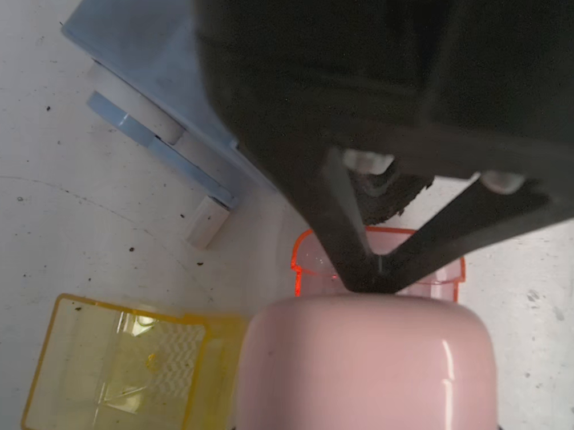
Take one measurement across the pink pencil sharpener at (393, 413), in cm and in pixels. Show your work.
True size ≈ 5.3 cm
Edges: (234, 413), (497, 413)
Apparent size = 497 - 234 = 263 px
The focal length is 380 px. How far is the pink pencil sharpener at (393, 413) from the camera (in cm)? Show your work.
Distance = focal length * true size / apparent size = 380 * 5.3 / 263 = 7.7 cm
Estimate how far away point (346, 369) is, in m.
0.072
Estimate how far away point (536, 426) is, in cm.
14.1
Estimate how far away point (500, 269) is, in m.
0.151
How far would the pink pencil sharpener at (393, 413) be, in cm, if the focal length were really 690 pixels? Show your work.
Distance = focal length * true size / apparent size = 690 * 5.3 / 263 = 13.9 cm
